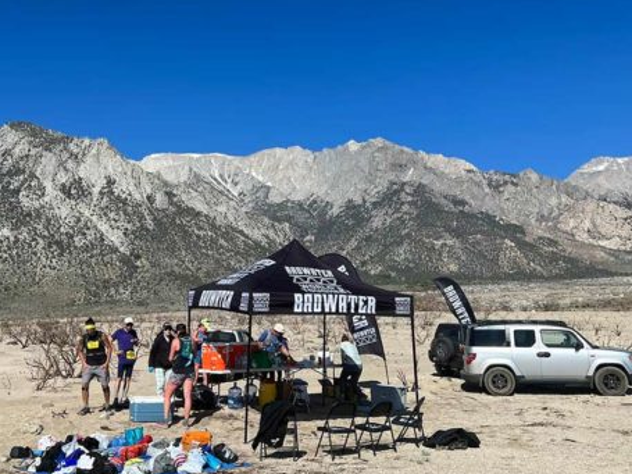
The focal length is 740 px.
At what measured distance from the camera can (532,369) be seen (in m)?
17.5

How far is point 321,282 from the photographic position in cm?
1332

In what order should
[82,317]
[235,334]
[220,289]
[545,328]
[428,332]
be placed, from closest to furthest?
1. [220,289]
2. [545,328]
3. [235,334]
4. [428,332]
5. [82,317]

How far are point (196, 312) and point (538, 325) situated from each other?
44.9 metres

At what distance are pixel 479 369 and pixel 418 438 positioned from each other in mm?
5489

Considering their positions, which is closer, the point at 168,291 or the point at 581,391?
the point at 581,391

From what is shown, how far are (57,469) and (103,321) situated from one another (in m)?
34.9

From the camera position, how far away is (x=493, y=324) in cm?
1824

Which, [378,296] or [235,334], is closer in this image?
[378,296]

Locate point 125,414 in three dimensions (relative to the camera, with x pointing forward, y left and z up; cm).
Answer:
(1419, 367, -342)

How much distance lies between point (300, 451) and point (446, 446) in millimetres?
2283

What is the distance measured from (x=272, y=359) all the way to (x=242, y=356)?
2866mm

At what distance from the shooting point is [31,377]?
2122cm

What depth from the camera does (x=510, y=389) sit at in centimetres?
1744

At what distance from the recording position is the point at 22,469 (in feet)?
33.8

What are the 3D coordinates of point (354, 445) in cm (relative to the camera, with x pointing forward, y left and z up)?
(1239, -62, -341)

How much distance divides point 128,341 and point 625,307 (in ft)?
130

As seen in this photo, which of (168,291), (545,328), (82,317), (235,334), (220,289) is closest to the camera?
(220,289)

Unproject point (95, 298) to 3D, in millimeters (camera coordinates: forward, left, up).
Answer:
(69563, 21047, -5851)

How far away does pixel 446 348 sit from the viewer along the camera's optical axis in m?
20.0

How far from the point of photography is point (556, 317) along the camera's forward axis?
41.0 meters

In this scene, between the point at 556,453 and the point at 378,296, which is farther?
the point at 378,296

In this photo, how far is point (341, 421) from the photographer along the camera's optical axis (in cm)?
1433
